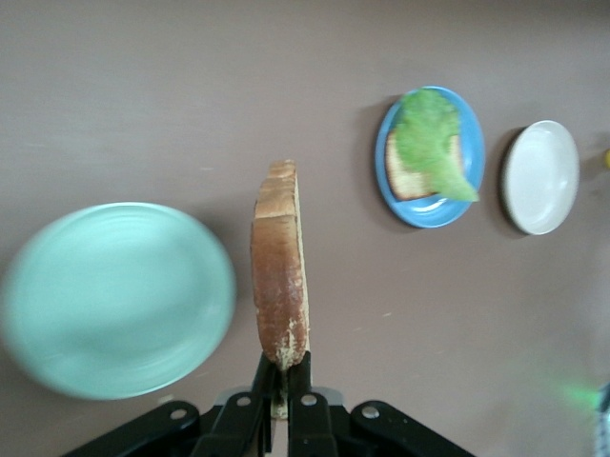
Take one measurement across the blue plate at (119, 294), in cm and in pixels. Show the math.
Real size ≈ 19.9 cm
Edges: (118, 204), (118, 397)
Apparent size = 397 - 204 = 193 px
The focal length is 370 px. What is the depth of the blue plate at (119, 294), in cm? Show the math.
Depth = focal length · real size / apparent size = 370 · 19.9 / 193 = 38.2 cm
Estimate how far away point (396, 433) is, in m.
0.10
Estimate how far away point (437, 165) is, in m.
0.49
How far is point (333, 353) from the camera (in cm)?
52.0
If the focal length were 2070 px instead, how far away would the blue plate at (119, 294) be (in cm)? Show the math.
Depth = focal length · real size / apparent size = 2070 · 19.9 / 193 = 213.4 cm
